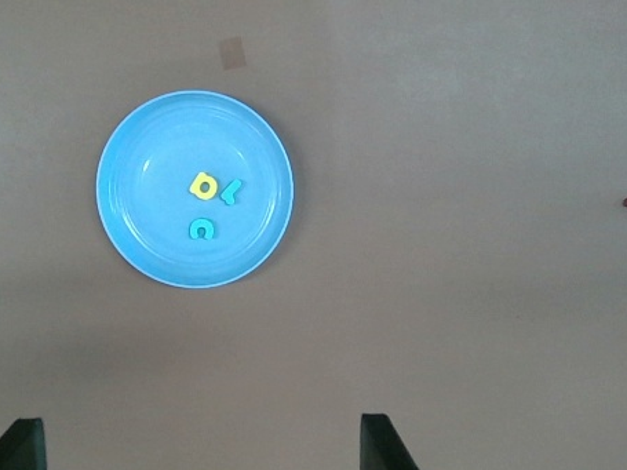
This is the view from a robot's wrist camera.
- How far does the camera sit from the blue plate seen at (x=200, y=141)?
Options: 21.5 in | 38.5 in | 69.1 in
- 21.5 in
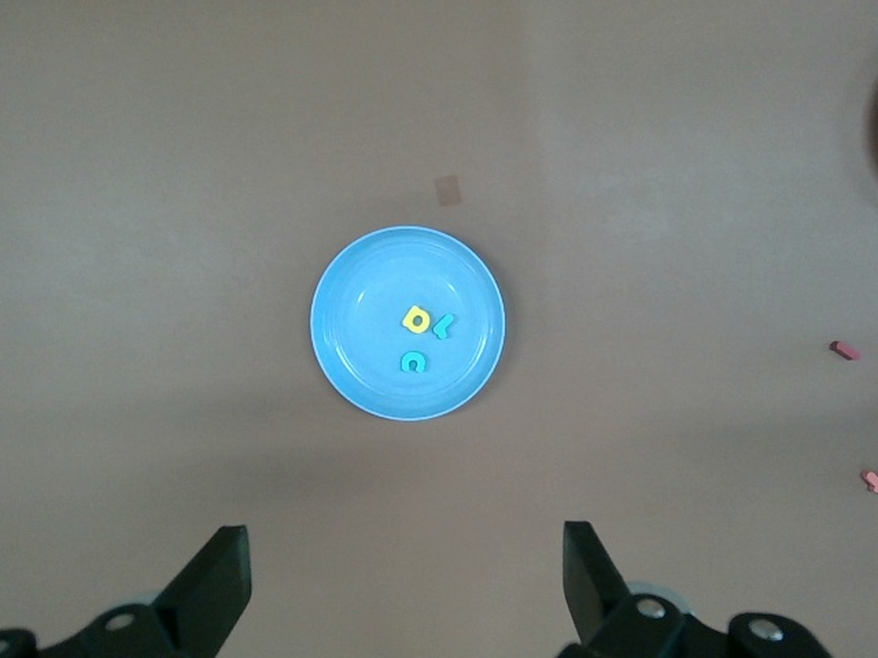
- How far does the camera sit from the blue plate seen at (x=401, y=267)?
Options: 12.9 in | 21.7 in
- 21.7 in
